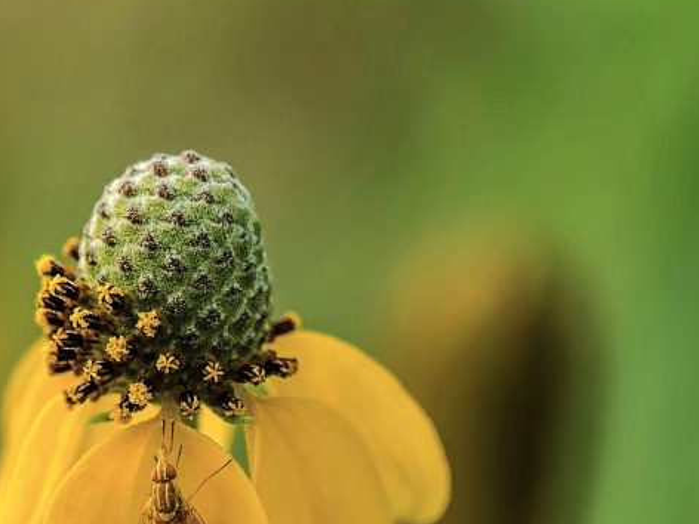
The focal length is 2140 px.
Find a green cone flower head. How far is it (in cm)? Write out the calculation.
Location: (165, 293)
Edge pixels: (141, 409), (193, 151)
Size in the image = √((193 - 141)² + (409 - 151)²) = 263 px
Physical size ≈ 1.8 cm
Depth = focal length × physical size / size in the image = 2140 × 1.8 / 263 = 14.6 cm
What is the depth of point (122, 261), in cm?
14.4
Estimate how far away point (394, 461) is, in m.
0.15
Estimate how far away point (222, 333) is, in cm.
14.5
